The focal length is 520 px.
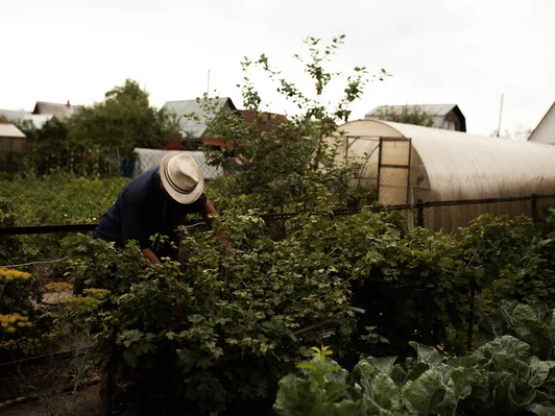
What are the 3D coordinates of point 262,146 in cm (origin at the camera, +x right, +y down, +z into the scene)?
(-21, -85, 716)

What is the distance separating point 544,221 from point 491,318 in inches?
274

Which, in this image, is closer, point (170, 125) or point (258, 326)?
point (258, 326)

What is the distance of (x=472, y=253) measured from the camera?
4.57m

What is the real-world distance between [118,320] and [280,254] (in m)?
1.21

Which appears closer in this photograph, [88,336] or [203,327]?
[203,327]

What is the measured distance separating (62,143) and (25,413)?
23801 mm

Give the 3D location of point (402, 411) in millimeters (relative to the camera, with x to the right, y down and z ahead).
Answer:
(652, 1064, 2738)

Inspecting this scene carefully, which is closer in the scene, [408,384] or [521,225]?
[408,384]

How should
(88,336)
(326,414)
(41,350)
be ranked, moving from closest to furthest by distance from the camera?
(326,414), (88,336), (41,350)

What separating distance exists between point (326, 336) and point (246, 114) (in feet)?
18.4

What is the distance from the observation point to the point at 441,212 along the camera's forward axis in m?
11.1

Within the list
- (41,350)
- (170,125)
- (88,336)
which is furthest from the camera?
(170,125)

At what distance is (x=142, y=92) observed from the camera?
37.5 m

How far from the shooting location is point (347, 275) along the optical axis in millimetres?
3849

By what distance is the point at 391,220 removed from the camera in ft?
17.7

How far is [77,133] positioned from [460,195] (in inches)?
992

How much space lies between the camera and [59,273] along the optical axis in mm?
6393

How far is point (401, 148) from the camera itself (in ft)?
41.6

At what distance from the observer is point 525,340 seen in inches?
159

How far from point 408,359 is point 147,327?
5.63 feet

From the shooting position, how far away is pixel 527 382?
126 inches

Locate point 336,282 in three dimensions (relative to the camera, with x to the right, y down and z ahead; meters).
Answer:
(0.38, 0.48, 3.36)
